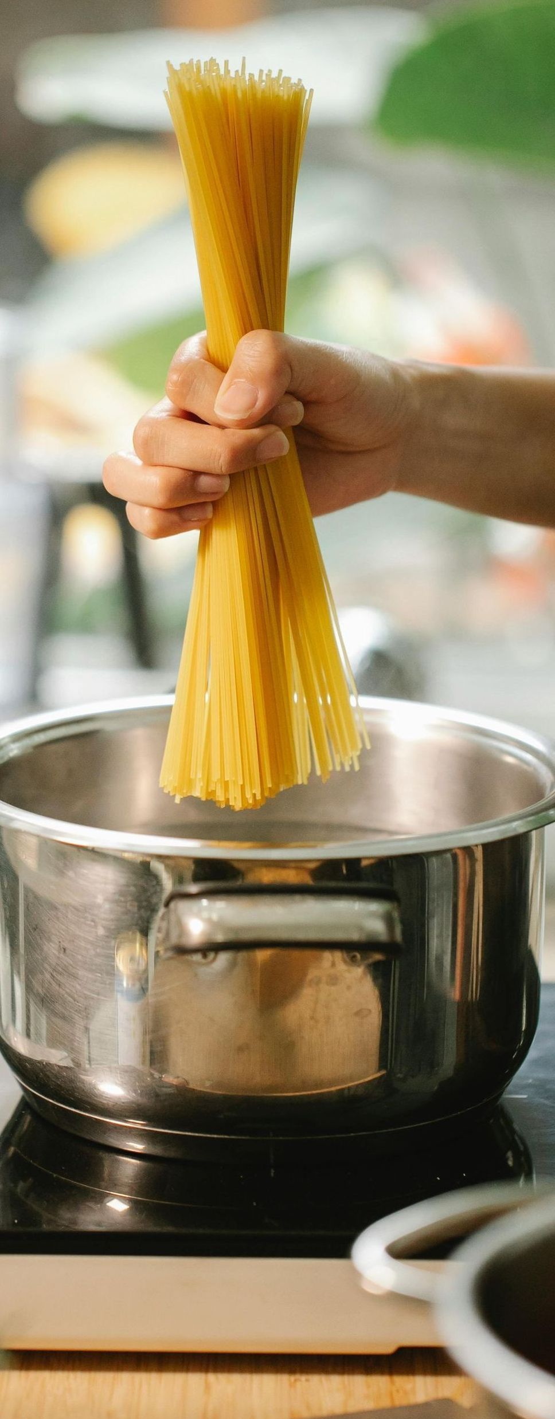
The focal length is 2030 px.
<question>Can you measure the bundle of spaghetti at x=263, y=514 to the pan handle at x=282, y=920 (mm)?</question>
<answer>Somewhere around 171 millimetres.</answer>
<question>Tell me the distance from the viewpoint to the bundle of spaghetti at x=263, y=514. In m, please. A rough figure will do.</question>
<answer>0.74 metres.</answer>
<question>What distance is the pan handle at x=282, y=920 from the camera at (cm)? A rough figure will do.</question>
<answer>64 centimetres or so.</answer>
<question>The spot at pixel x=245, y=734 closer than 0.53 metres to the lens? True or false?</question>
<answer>false</answer>
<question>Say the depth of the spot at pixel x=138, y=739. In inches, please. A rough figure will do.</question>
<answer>The camera is 33 inches from the spot at pixel x=138, y=739.</answer>
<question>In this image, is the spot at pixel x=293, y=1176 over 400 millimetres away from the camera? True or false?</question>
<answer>true</answer>
